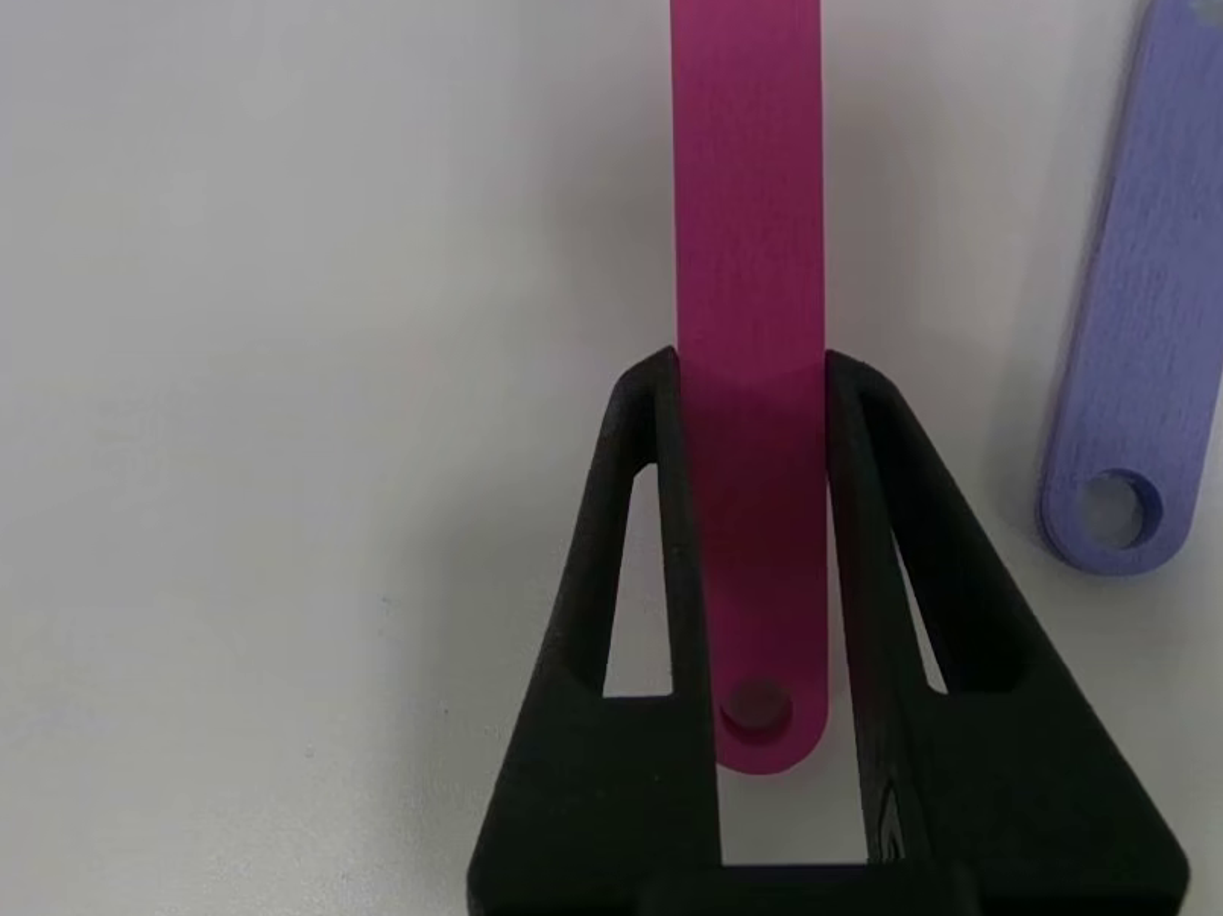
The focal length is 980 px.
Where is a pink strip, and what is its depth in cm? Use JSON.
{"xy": [746, 161], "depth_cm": 11.1}
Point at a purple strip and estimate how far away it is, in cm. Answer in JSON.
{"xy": [1162, 266], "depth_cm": 12.9}
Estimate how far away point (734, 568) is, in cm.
12.0
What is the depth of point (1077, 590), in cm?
13.0
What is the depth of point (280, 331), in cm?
15.2
